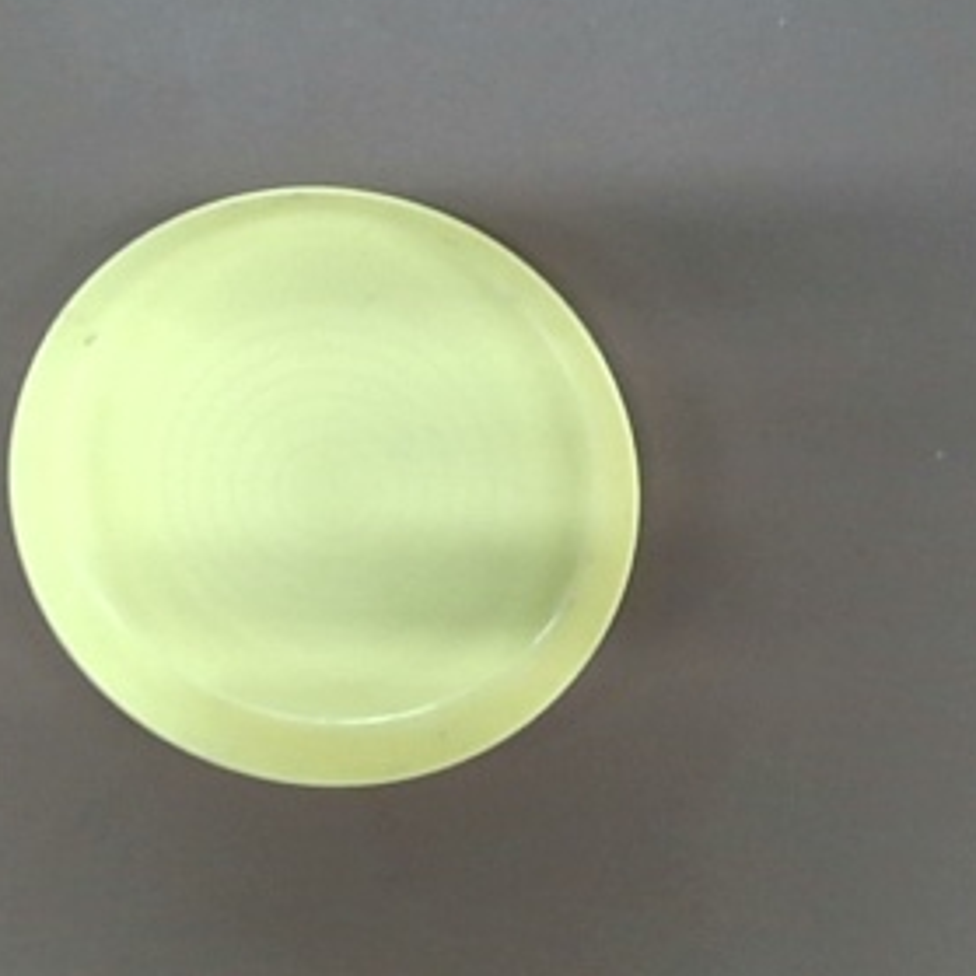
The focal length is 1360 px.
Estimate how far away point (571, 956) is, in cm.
46.5
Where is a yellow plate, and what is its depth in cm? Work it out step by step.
Location: (327, 442)
Opposite edges: (12, 486), (634, 486)
Size in pixels = 634 - 12 = 622 px
Actual size ≈ 18.5 cm
Distance = focal length × actual size / size in pixels = 1360 × 18.5 / 622 = 40.5 cm
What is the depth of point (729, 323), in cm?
38.7
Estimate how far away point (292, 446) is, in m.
0.40
